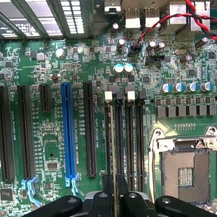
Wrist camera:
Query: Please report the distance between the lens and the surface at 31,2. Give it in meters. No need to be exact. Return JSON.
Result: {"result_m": 0.18}
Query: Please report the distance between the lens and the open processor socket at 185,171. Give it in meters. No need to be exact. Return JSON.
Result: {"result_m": 0.20}
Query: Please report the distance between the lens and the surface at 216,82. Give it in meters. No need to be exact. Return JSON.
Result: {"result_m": 0.20}
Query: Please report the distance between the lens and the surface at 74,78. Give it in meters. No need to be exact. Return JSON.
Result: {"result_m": 0.18}
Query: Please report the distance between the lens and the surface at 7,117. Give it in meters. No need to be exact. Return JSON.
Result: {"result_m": 0.18}
